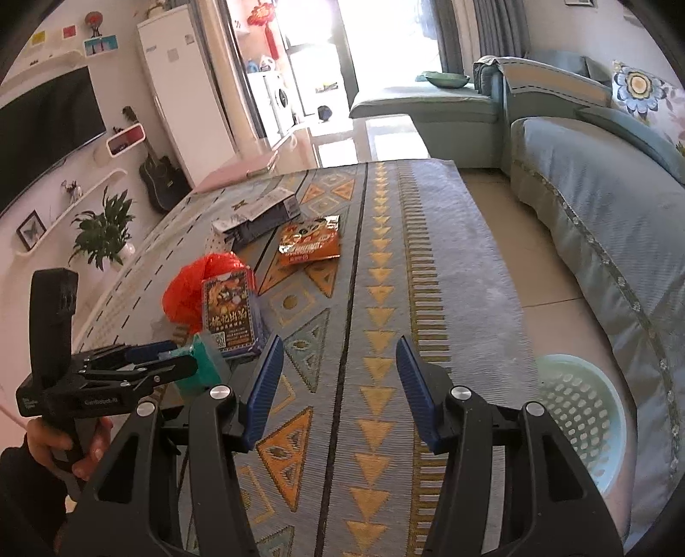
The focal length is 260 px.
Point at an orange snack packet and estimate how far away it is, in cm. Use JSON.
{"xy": [308, 241], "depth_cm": 33.0}
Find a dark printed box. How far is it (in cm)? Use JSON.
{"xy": [231, 315], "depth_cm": 23.8}
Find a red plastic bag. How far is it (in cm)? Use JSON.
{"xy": [192, 282], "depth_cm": 26.1}
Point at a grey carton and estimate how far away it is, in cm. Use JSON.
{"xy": [261, 218], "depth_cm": 37.2}
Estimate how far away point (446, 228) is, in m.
0.316
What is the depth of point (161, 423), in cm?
6.0
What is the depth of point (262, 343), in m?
0.232
